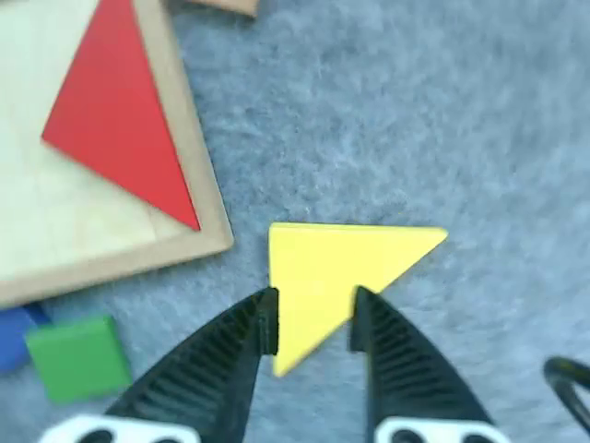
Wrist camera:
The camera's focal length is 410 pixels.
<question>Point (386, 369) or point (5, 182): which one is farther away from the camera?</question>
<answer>point (5, 182)</answer>
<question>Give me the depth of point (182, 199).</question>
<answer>16.0 centimetres</answer>
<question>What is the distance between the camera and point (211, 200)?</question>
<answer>16.0 centimetres</answer>
